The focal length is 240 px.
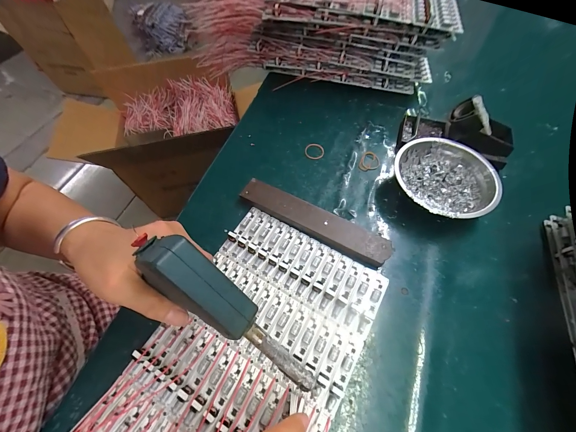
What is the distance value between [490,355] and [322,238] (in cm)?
20.3

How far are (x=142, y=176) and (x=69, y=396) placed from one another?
0.772m

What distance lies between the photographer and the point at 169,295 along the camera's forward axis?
192mm

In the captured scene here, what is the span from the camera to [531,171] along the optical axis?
0.353 metres

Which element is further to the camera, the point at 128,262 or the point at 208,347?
the point at 208,347

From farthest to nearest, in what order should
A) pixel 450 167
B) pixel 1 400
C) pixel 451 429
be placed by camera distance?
pixel 450 167 → pixel 451 429 → pixel 1 400

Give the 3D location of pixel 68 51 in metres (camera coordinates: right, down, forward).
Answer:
(-1.396, -1.044, 1.541)

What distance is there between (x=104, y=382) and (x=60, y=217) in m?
0.181

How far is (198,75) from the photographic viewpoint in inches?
38.77

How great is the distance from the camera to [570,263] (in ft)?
0.862

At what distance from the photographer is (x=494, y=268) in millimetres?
286

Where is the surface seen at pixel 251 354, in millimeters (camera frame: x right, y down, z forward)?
(-37, 141, 248)

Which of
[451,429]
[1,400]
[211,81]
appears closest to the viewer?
[1,400]

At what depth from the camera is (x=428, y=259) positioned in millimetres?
295

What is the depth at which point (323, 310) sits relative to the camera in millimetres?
269

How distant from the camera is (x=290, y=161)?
1.256 feet

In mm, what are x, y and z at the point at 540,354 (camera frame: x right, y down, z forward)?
(250, 137, 240)

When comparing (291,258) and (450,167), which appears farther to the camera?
(450,167)

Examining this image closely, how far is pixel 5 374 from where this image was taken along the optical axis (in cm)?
18.4

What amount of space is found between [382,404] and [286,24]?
0.530 metres

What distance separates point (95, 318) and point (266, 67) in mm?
519

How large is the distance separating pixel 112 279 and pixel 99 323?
23.4 cm

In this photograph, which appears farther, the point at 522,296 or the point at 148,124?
the point at 148,124
